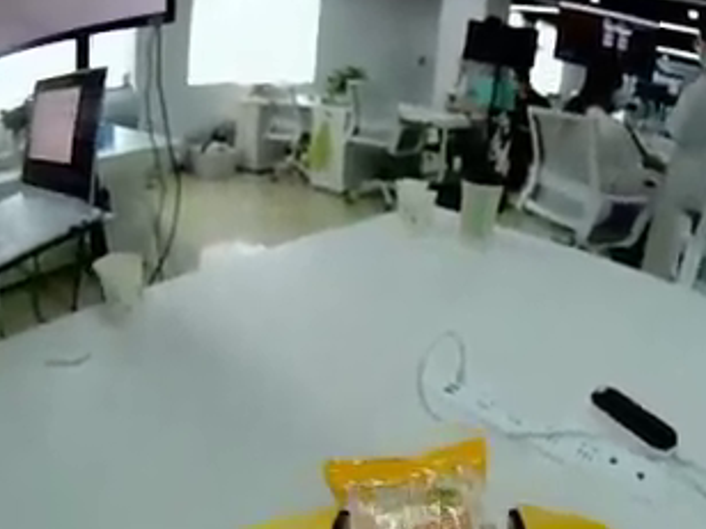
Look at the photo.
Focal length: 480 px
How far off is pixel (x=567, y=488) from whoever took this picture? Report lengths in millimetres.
~374 mm
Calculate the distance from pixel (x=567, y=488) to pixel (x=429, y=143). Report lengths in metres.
~3.725 m
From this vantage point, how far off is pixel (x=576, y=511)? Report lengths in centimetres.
~34.9 cm
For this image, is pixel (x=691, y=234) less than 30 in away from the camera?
No
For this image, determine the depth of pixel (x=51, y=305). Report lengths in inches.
~84.8 in
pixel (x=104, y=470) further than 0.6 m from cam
No
